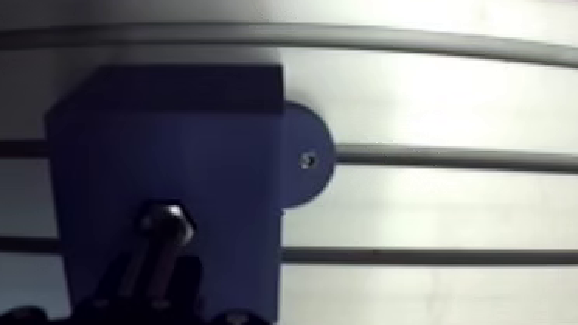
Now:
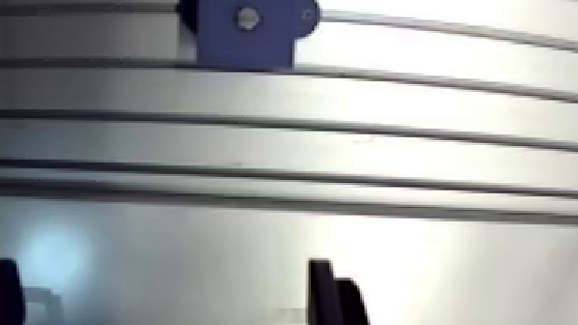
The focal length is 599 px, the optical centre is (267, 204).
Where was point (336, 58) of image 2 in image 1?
[363, 232]
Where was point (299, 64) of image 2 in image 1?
[292, 249]
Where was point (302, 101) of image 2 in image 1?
[301, 306]
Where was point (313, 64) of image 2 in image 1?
[319, 246]
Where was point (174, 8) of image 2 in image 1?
[51, 147]
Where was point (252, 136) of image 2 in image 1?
out of view
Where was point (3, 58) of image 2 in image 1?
out of view
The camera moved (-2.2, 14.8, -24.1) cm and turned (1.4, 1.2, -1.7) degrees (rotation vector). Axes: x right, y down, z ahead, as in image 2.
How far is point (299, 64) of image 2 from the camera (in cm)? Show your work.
In image 1: (292, 249)
Lens distortion: small
Without the rotation = (292, 249) rotated by (-1.4, -1.2, 1.7) degrees = (278, 264)
Parallax in y = 264 - 64 = 200 px
Pixels from centre = 264 - 204 = 60 px
Depth = (focal length × move down - pixels from centre × move ahead) / parallax = (599 × 14.8 - 60 × (-24.1)) / 200 = (8865.2 - (-1446)) / 200 = 10311.2 / 200 = 51.6 cm
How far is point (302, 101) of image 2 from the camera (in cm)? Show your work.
In image 1: (301, 306)
Lens distortion: small
Without the rotation = (301, 306) rotated by (-1.4, -1.2, 1.7) degrees = (285, 322)
Parallax in y = 322 - 101 = 221 px
Pixels from centre = 322 - 204 = 118 px
Depth = (focal length × move down - pixels from centre × move ahead) / parallax = (599 × 14.8 - 118 × (-24.1)) / 221 = (8865.2 - (-2843.8)) / 221 = 11709 / 221 = 53.0 cm
